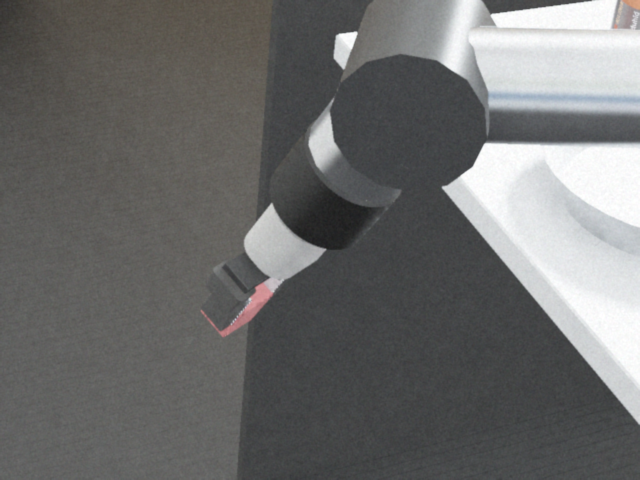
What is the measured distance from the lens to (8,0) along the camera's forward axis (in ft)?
10.199

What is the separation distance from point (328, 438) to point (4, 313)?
23.67 inches

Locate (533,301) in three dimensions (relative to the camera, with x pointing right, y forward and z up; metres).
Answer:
(0.311, 2.024, -0.090)

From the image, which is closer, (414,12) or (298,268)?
(414,12)

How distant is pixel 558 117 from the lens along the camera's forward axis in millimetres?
744

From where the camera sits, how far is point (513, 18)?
4.932 feet

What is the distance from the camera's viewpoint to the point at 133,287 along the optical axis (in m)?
2.341

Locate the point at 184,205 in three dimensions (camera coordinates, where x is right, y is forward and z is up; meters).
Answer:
(-0.248, 2.542, 0.063)

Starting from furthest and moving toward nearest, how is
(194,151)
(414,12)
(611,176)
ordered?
(194,151) → (611,176) → (414,12)

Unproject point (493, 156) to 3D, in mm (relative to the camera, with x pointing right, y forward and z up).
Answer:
(160, 1278, 77)

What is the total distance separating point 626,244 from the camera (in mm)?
1163

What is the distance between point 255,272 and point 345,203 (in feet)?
0.310

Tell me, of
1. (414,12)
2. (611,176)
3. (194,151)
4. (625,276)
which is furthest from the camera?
(194,151)

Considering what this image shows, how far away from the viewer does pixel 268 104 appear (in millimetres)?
1630

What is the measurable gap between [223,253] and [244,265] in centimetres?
157.2

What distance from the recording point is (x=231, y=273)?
86.5 cm

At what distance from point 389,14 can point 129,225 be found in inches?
69.24

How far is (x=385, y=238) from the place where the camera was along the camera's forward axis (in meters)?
1.825

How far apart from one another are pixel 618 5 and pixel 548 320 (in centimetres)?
78.7

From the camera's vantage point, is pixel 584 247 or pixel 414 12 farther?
pixel 584 247

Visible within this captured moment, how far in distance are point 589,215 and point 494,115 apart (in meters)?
0.442

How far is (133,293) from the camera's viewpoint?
7.638 feet
